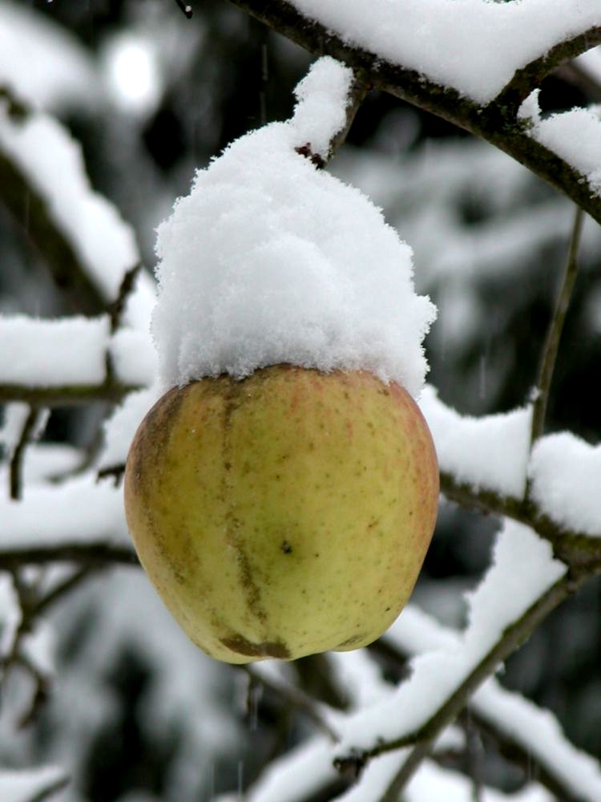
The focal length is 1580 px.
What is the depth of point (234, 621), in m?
0.379
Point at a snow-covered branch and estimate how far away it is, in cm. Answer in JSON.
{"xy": [473, 655], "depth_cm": 49.6}
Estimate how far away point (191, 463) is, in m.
0.369
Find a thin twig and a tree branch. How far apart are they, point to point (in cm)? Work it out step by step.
Thin twig: at (556, 330), depth ≈ 47.3 cm
Tree branch: at (465, 689), depth ≈ 46.0 cm
Gap across the image ≈ 10.9 cm
Depth gap = 47.3 − 46.0 = 1.3 cm
Straight-line distance = √(gap across the image² + depth gap²) = √(10.9² + 1.3²) = 11.0 cm
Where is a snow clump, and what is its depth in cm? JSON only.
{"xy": [286, 263], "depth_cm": 37.5}
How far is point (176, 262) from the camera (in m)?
0.390
